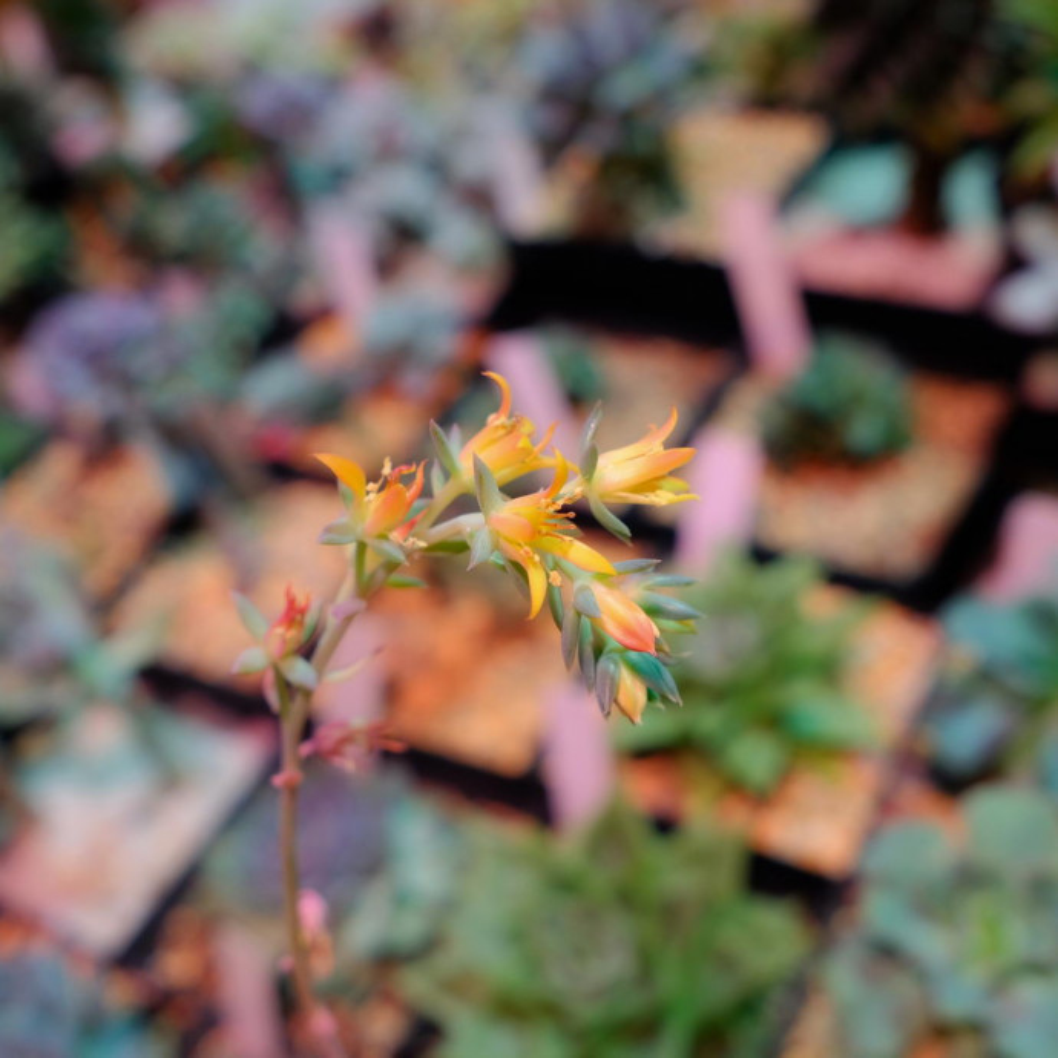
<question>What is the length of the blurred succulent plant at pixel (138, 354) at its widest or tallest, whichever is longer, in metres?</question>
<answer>Best guess, 0.075 m.</answer>
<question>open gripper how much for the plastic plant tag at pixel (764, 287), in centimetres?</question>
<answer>Something like 1.9 cm.</answer>
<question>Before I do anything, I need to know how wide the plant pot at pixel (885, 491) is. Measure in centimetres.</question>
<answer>7.7 cm or so.</answer>
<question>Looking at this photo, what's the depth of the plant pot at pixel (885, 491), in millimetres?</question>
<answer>Close to 553 mm.</answer>
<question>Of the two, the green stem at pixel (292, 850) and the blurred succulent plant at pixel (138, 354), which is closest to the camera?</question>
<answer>That would be the green stem.</answer>
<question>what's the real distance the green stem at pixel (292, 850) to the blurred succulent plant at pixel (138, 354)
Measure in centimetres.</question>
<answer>About 25.9 cm, straight-line.</answer>
